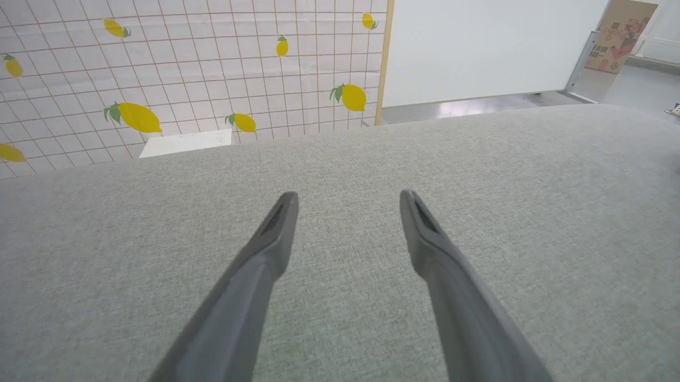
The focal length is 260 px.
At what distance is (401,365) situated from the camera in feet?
0.370

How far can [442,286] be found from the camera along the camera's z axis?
6.8cm

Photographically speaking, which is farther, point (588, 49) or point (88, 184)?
point (588, 49)

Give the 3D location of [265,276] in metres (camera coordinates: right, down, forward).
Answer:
(-0.021, 0.027, 0.074)

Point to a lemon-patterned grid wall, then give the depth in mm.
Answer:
[186,79], 641 mm

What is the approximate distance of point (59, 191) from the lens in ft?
0.694

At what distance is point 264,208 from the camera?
0.622 ft

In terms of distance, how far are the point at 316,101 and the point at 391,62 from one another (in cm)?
36.0

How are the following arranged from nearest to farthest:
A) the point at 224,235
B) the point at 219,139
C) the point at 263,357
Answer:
the point at 263,357 → the point at 224,235 → the point at 219,139

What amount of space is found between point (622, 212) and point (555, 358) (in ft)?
0.518

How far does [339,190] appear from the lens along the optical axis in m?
0.208

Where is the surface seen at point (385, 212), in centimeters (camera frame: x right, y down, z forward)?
(3.3, 2.2, 18.7)

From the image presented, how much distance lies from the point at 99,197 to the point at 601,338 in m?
0.342

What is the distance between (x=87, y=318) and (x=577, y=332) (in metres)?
0.249

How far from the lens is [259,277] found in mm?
71

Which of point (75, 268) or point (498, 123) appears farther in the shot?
point (498, 123)

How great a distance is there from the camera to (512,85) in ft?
3.965

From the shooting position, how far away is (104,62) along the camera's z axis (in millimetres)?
565
